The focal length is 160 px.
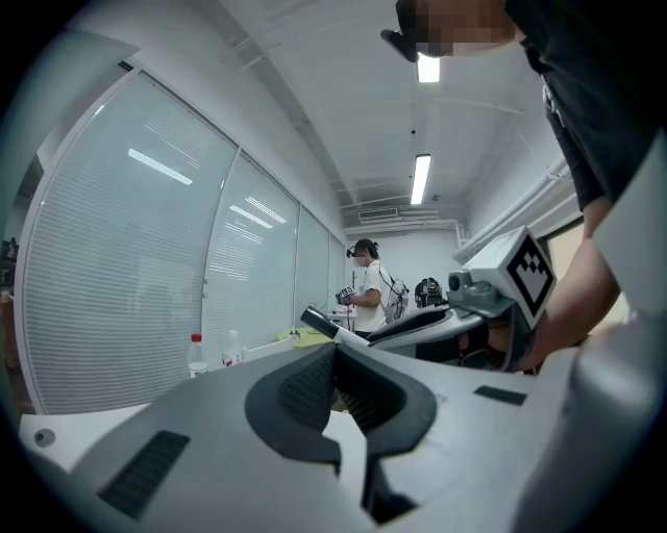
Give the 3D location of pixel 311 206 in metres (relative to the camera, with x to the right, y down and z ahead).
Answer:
(-0.369, -0.984, 2.443)

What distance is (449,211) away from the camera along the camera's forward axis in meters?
3.330

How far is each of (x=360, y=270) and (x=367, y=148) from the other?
273.2cm

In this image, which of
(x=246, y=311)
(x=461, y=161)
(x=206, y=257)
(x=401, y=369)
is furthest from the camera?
(x=461, y=161)

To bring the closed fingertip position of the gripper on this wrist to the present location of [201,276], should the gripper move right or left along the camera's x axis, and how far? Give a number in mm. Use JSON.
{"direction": "left", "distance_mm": 912}

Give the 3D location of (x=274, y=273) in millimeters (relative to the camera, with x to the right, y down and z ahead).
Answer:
(-632, 66, 1619)

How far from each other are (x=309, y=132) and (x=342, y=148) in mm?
609

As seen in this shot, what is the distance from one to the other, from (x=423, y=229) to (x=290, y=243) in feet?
11.292

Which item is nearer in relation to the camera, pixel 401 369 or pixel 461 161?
pixel 401 369

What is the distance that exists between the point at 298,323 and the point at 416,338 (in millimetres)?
2037

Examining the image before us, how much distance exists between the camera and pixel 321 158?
8.657 feet

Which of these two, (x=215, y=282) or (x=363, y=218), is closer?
(x=215, y=282)

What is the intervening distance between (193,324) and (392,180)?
376.8 centimetres

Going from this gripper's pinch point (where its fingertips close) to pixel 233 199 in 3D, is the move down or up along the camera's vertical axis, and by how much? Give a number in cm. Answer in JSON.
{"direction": "up", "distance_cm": 62.9}

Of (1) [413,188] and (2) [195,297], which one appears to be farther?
(1) [413,188]

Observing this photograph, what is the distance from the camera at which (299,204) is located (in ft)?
6.991

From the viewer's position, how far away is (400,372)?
6.5cm

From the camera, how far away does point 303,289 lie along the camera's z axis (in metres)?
2.153

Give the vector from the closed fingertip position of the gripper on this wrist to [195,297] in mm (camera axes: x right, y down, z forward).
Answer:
(-928, 147, 729)

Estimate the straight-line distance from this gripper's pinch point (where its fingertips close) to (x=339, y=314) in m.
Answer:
2.710

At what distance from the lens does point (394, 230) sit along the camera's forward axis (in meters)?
3.806

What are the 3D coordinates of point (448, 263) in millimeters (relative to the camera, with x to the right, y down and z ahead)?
(2764, -78, 3310)

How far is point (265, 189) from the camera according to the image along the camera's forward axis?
4.894 feet

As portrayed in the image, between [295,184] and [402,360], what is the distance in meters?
2.380

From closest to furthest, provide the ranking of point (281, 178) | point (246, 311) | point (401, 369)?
1. point (401, 369)
2. point (246, 311)
3. point (281, 178)

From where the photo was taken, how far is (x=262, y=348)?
751 millimetres

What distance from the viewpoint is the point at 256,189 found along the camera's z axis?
1.386 meters
